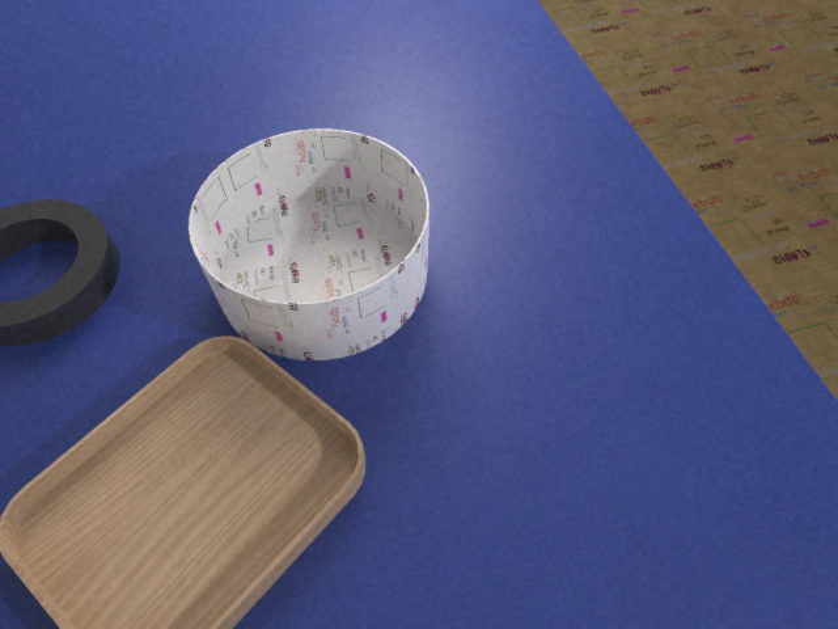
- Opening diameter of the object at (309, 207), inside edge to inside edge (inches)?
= 6
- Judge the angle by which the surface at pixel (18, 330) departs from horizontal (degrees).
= 89
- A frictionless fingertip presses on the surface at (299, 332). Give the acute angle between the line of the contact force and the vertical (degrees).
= 89
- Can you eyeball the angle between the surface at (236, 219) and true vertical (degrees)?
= 2
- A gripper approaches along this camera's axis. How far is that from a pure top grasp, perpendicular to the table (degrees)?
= 35
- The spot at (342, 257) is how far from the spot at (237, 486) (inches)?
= 7
